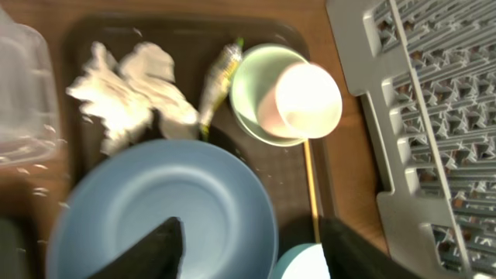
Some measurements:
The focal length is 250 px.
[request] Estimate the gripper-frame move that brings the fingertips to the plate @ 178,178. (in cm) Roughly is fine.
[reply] 8 centimetres left, 9 centimetres down, 16 centimetres forward.
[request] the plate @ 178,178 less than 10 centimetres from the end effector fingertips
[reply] Nope.
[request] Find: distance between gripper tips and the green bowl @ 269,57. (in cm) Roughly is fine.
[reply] 25 centimetres.
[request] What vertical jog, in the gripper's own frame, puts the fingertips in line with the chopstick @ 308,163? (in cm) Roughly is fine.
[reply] 10 centimetres down.
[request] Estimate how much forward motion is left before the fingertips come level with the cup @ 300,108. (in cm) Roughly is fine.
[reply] 20 centimetres.
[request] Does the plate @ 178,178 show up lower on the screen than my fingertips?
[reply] Nope.
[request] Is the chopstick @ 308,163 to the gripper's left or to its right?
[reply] Right.
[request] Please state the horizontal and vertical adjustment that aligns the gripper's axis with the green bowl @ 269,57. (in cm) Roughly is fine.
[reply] 2 centimetres right, 3 centimetres up.
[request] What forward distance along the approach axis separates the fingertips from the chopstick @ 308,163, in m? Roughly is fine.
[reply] 0.22 metres.
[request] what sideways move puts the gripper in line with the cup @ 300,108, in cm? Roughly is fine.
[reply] 6 centimetres right.
